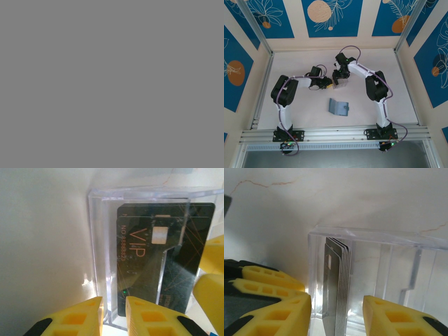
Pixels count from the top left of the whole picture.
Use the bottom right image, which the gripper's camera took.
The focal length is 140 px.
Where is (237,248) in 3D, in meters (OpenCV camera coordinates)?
(-0.130, -0.005, 0.181)

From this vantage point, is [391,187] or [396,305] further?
[391,187]

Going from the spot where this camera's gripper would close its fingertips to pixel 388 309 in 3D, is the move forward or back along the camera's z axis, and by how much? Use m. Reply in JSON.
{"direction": "back", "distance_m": 0.023}

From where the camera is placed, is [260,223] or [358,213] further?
[260,223]

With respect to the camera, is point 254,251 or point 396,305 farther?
point 254,251

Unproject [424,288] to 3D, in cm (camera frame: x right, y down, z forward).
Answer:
(7.9, 3.2, 12.0)

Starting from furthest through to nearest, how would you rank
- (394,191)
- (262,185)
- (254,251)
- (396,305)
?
(254,251)
(262,185)
(394,191)
(396,305)

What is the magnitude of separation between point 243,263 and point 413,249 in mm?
155

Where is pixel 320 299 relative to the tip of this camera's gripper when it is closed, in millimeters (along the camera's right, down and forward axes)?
(-19, 20, 62)

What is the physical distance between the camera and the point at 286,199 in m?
0.14

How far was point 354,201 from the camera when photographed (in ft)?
0.41

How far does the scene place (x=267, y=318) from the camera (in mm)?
65

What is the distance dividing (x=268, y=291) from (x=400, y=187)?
13.4cm

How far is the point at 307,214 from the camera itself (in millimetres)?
141

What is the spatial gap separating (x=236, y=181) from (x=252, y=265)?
104 millimetres

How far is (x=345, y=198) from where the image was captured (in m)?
0.13

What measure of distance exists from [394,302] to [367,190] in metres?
0.11

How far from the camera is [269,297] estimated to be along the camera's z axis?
0.10 m

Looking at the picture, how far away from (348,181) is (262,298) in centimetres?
11.7

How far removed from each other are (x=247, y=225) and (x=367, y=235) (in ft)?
0.48

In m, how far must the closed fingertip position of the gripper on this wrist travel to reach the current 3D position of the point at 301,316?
0.03

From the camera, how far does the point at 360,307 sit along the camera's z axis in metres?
0.14

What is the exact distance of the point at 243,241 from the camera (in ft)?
0.57

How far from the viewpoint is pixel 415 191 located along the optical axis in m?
0.11

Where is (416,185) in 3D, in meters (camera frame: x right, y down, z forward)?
(0.064, -0.052, 0.108)

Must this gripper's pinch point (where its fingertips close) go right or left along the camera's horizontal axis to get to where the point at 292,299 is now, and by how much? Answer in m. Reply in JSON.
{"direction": "left", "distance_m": 0.027}

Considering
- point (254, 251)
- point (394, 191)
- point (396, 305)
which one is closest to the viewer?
point (396, 305)
